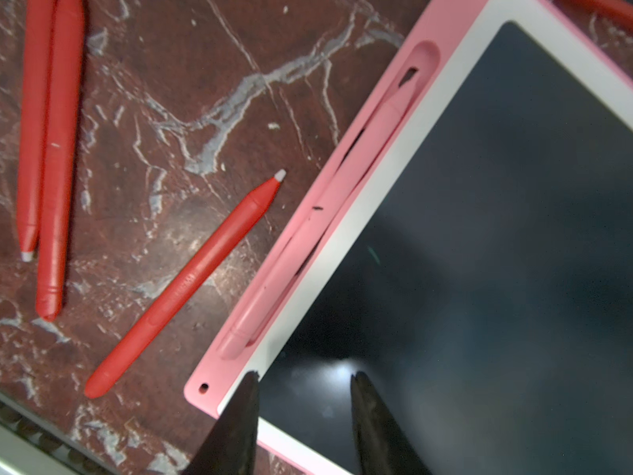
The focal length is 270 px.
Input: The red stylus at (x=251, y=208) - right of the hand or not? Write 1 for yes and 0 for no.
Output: 0
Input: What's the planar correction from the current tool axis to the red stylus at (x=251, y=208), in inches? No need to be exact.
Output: Left: 1in / up: 2in
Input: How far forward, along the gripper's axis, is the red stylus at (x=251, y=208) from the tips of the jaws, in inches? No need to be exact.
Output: 1in
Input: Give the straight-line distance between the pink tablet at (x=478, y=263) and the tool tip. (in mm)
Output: 78mm
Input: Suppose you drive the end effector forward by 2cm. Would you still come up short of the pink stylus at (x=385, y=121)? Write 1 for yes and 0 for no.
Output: 1
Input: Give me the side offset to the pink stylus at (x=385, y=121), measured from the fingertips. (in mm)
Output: Right: 28mm
